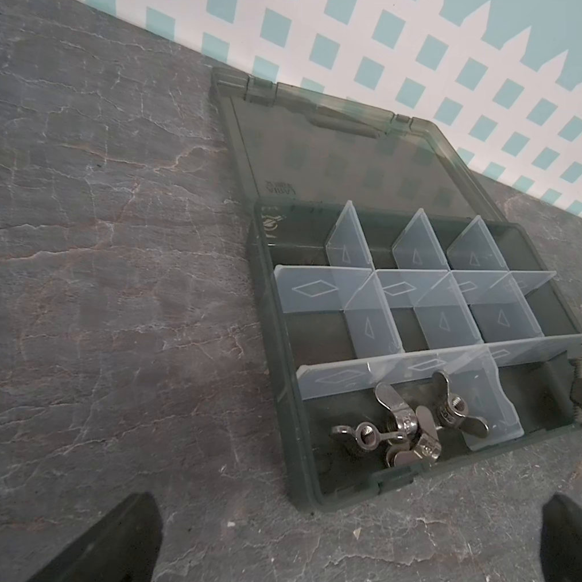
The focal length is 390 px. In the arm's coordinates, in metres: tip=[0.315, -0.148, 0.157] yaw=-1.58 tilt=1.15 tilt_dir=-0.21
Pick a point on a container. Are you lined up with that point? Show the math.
Container: pixel (400, 283)
Where the gripper would land if lowered vertically: (225, 567)
Error right in the picture ≈ 0.094 m
Error up in the picture ≈ 0.171 m
Picture right, in the arm's axes = (cos(yaw), sin(yaw)) = (cos(-1.58), sin(-1.58)) = (-0.009, -1.000)
Picture up, in the arm's axes = (-sin(yaw), cos(yaw)) = (1.000, -0.009)
Move = error right × picture right + error up × picture up = 0.094 × (-0.009, -1.000) + 0.171 × (1.000, -0.009) = (0.170, -0.096) m
Target = tip + move = (0.315, -0.148) + (0.170, -0.096) = (0.485, -0.244) m
Length of the move = √(0.170² + (-0.096)²) = 0.195 m
Lined up (within 0.02 m)? 0.195 ≥ 0.02, so no
